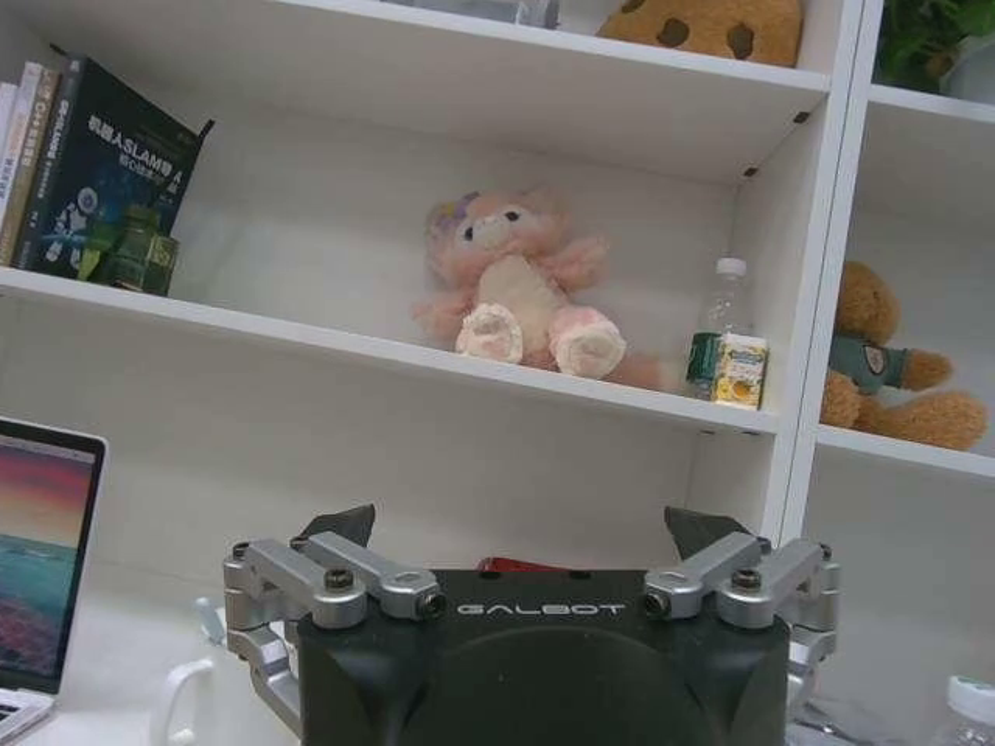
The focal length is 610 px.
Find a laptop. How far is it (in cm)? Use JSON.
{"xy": [50, 467], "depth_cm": 47.0}
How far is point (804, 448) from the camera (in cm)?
57.6
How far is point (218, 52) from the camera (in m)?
0.748
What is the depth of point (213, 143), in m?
0.863
